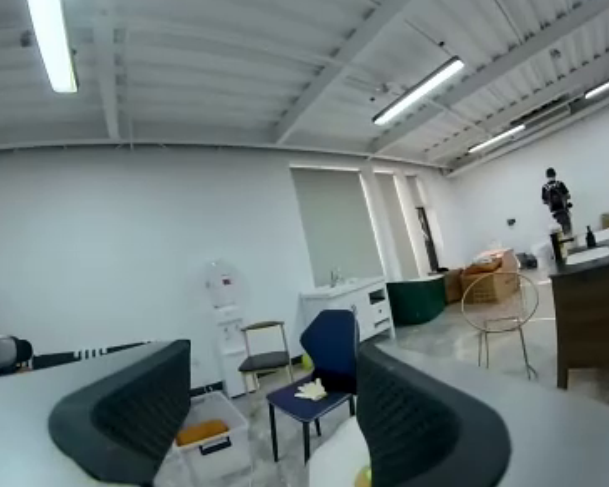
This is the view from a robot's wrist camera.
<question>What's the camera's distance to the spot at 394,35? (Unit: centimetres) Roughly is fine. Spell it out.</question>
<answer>one hundred eighty-three centimetres</answer>
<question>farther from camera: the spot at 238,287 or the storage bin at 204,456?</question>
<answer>the spot at 238,287</answer>
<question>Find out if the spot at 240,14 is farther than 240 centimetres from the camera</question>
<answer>no</answer>
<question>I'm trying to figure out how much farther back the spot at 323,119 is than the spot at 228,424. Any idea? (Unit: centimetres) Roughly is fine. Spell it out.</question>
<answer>one hundred fifty-four centimetres</answer>
